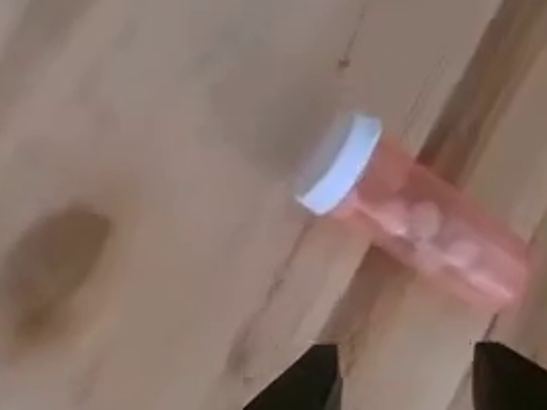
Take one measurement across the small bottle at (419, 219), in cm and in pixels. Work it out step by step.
Physical size ~ 2.1 cm
Edges: (396, 258), (442, 181)
Apparent size = sqrt((442 - 396)**2 + (258 - 181)**2) = 90 px
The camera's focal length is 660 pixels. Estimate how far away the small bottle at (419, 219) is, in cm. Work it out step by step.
Depth = focal length * physical size / apparent size = 660 * 2.1 / 90 = 15.4 cm
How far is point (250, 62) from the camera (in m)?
0.165
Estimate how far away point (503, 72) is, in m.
0.191
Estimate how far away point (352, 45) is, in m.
0.174
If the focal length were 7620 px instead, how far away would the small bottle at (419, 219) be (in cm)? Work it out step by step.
Depth = focal length * physical size / apparent size = 7620 * 2.1 / 90 = 177.8 cm
